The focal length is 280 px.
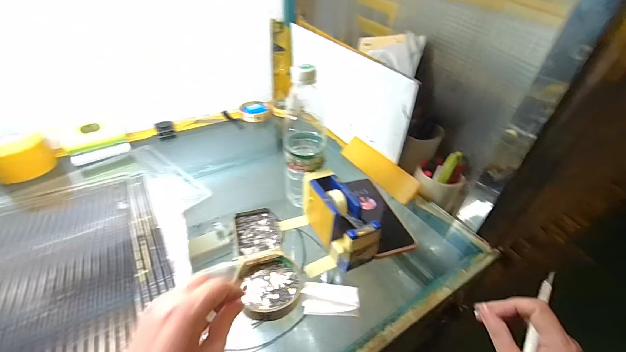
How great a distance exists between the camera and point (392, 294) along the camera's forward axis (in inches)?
22.08

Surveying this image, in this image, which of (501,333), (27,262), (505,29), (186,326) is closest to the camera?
(186,326)

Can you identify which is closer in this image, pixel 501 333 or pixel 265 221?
pixel 501 333

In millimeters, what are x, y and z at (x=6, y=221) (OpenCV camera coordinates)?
(-474, 70, 425)

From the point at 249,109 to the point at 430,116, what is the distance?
0.448 meters

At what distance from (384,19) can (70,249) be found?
75.6cm

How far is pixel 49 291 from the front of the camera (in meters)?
0.341

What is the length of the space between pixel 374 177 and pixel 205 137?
438mm

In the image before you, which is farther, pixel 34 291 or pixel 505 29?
pixel 505 29

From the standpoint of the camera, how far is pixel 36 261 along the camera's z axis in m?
0.373

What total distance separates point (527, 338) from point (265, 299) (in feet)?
0.931

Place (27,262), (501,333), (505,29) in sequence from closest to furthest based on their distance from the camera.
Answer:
(501,333) < (27,262) < (505,29)

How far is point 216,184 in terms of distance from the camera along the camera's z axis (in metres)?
0.715

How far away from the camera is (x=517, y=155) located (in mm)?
356

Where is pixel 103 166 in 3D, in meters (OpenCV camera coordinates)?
(-0.439, -0.020, 0.577)

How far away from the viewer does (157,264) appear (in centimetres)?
37.2

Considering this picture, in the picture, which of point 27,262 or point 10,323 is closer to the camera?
point 10,323

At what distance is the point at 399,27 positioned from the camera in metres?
0.622

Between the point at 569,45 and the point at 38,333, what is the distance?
0.650 m

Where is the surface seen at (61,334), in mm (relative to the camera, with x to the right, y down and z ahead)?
(-274, 172, 300)

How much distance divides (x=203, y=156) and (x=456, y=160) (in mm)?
571

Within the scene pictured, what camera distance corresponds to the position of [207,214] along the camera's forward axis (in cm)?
69.9

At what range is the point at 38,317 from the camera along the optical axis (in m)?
0.314
